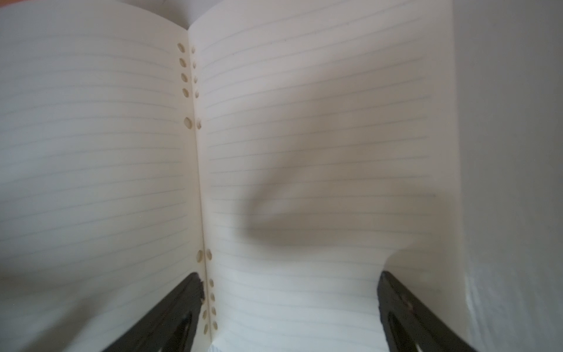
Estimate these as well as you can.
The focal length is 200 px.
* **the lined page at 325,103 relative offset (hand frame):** Right by 2.2 centimetres, up by 7.2 centimetres and forward by 4.7 centimetres
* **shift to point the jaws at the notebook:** Left by 2.7 centimetres and up by 4.5 centimetres
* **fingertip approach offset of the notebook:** 5.5 centimetres
